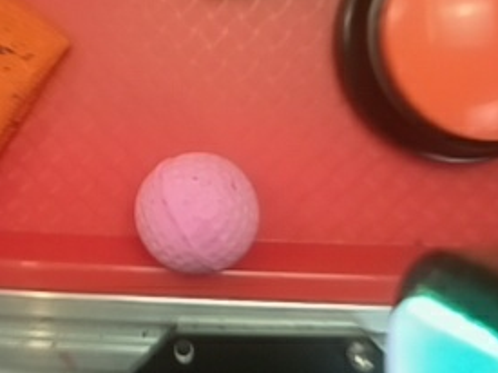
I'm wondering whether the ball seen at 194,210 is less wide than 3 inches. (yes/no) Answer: Yes.
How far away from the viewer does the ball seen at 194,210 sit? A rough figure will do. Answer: 7 inches.
